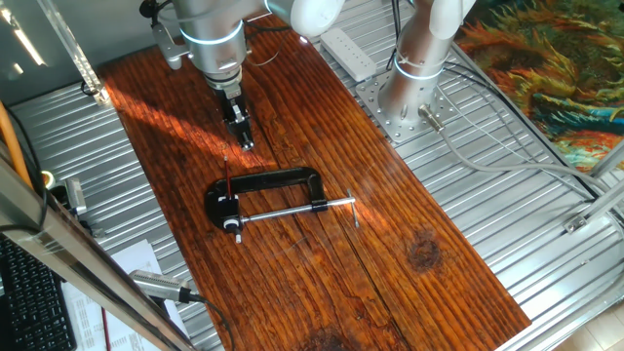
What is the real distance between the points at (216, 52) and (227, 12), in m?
0.074
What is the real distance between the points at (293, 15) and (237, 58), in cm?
15.6
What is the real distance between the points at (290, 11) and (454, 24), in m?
0.484
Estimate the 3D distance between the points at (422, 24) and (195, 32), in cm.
52.3
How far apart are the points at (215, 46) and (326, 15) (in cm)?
18.4
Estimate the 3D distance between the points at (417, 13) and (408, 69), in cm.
15.6
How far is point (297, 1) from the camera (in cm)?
63.5
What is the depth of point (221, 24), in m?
0.684
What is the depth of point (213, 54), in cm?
72.8
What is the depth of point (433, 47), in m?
1.020
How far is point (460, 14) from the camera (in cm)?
95.3
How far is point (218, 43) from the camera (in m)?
0.715
